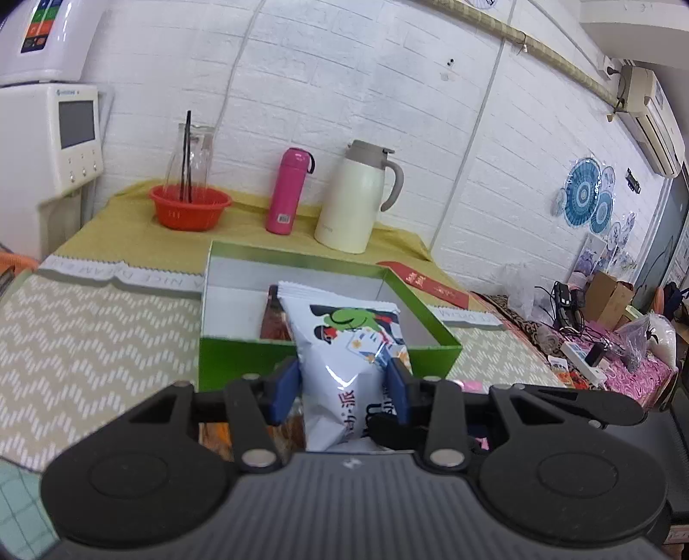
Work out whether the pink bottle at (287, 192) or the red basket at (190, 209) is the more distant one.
The pink bottle.
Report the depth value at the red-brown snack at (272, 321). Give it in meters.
0.363 m.
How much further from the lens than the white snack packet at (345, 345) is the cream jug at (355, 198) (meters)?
0.546 m.
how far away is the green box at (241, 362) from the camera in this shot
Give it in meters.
0.252 m.
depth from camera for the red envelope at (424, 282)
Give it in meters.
0.721 m.
